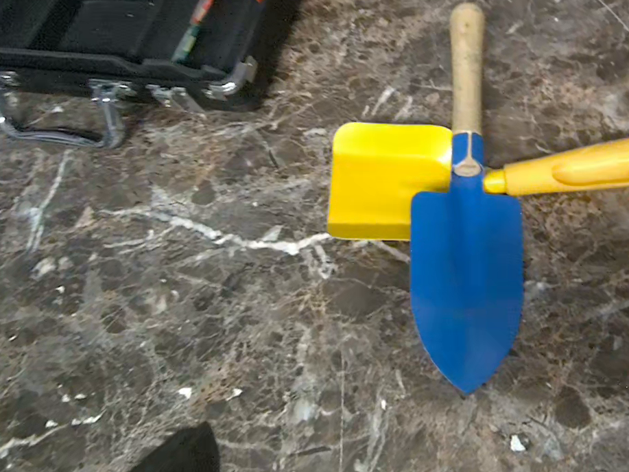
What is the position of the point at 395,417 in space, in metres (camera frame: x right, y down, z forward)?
(0.043, 0.084, 0.239)

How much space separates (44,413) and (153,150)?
158 mm

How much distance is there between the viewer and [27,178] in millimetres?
396

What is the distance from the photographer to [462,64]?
26.1cm

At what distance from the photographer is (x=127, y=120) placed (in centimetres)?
37.9

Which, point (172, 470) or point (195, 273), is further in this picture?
point (195, 273)

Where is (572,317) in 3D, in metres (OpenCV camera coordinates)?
(0.131, 0.040, 0.216)

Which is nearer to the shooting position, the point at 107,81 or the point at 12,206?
the point at 107,81

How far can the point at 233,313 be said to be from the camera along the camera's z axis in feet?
0.966

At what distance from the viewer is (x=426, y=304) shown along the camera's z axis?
0.763 feet

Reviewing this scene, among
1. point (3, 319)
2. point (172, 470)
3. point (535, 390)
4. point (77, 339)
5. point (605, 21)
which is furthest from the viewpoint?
point (3, 319)

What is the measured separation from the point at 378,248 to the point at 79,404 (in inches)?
7.38

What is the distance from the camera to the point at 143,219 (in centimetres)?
34.3

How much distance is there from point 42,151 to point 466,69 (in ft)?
1.043

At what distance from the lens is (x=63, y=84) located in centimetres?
37.8

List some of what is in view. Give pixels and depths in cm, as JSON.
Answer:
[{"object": "yellow scoop", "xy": [381, 180], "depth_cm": 26.3}, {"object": "blue trowel", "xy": [466, 273], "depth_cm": 23.1}]

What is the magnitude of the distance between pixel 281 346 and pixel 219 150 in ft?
0.445

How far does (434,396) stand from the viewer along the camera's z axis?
0.234m
